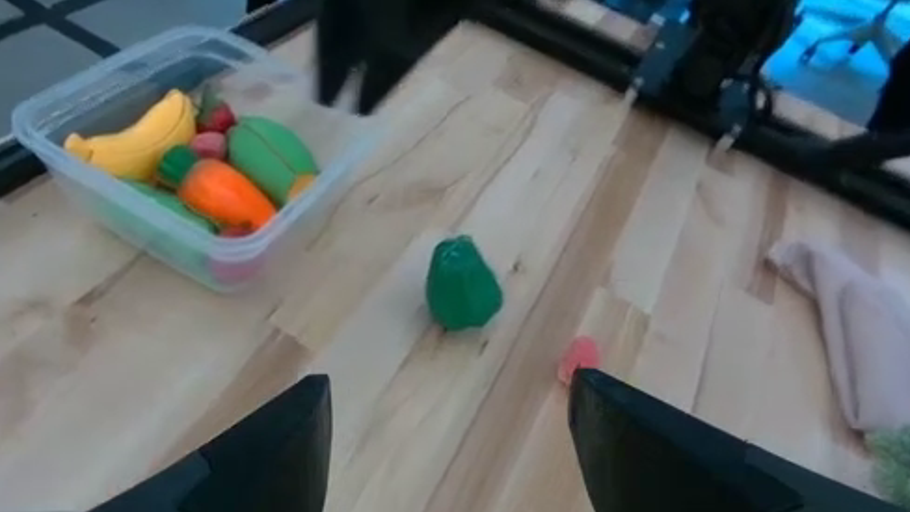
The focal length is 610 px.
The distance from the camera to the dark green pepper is 37 centimeters.
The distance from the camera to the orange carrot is 38 centimeters.
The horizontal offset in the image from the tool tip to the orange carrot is 12 centimeters to the left.
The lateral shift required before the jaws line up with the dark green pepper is 3 centimeters to the right.
